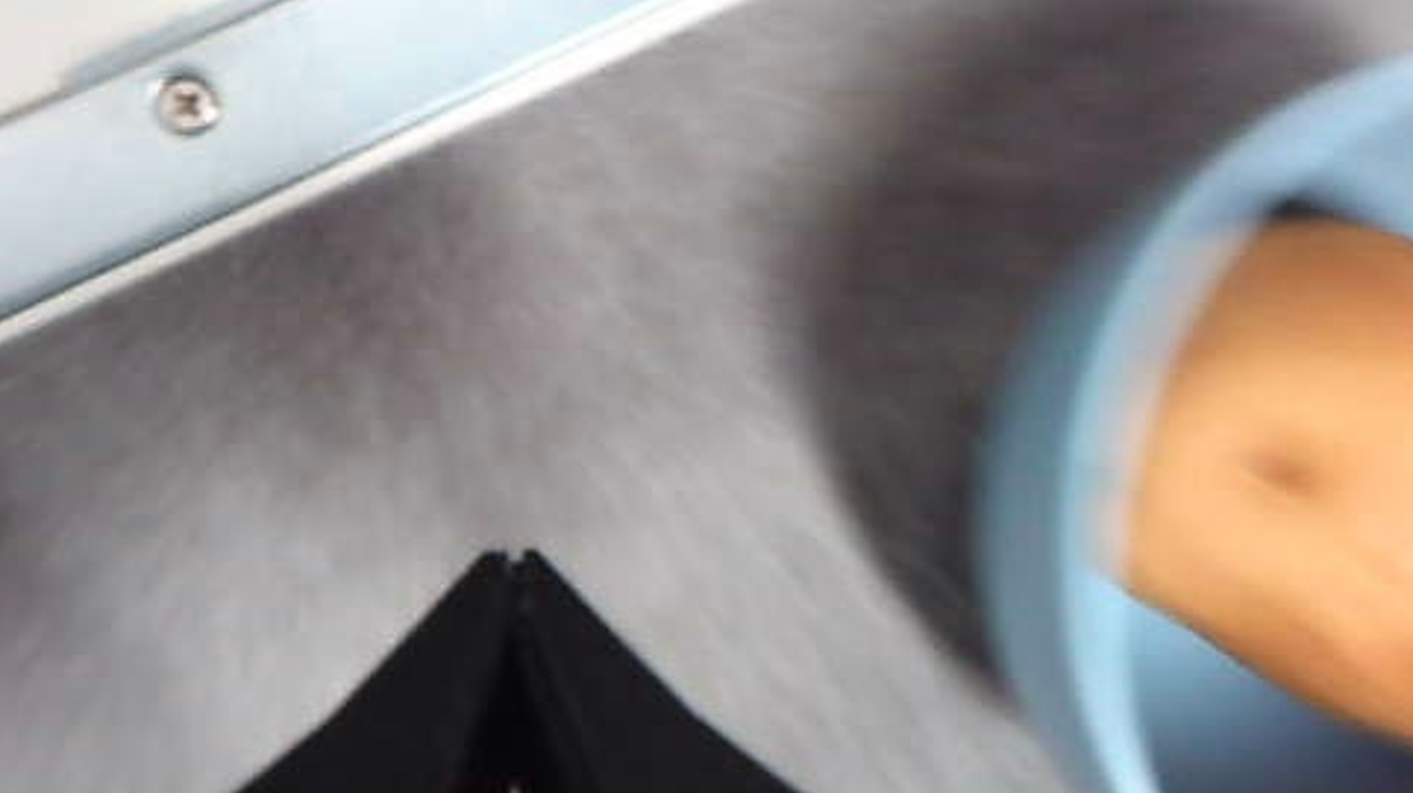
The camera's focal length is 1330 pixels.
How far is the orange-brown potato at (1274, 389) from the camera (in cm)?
17.5
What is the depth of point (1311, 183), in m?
0.186
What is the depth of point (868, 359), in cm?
20.3
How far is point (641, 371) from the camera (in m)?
0.196
